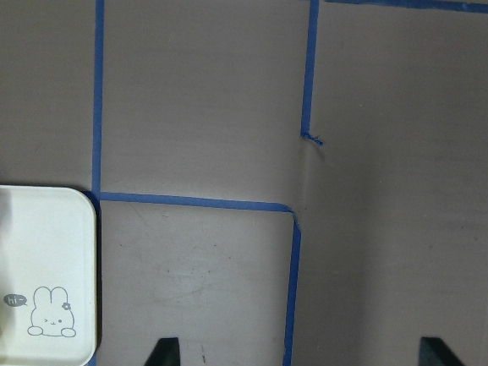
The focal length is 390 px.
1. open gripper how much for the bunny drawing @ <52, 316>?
0.048 metres.
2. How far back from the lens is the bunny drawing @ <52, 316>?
0.477 metres.
